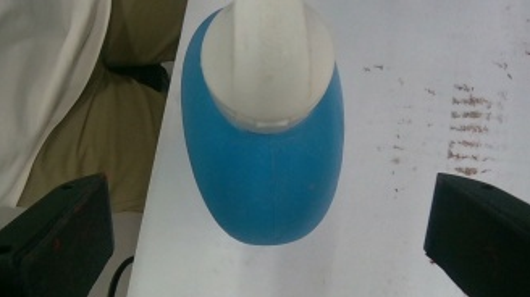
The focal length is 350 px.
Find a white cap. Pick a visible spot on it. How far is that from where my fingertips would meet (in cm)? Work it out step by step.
Where the fingertips would meet: at (263, 187), depth ≈ 11.2 cm
White cap: at (267, 46), depth ≈ 7.8 cm
Ahead = object depth - fingertip depth = 7.8 - 11.2 = -3.4 cm
Right of the fingertips ≈ -0.2 cm
Down from the fingertips ≈ -3.4 cm
Total distance = sqrt(ahead^2 + right^2 + down^2) = sqrt((-3.4)^2 + (-0.2)^2 + (-3.4)^2) = 4.8 cm
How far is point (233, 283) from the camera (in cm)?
26.3
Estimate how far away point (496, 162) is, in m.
0.27
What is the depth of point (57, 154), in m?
0.38
